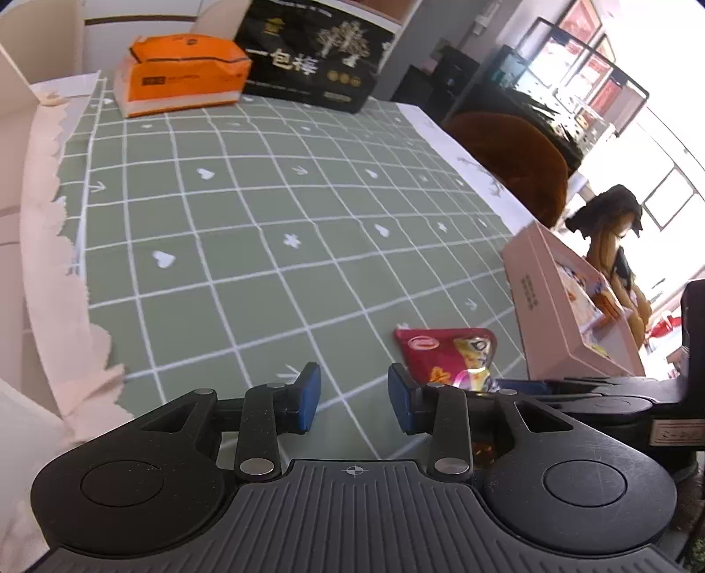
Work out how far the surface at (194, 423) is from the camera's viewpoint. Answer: 7.2 cm.
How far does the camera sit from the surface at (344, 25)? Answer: 36.5 cm.
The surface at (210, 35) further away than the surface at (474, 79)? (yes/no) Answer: No.
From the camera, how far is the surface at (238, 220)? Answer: 24.1 cm.
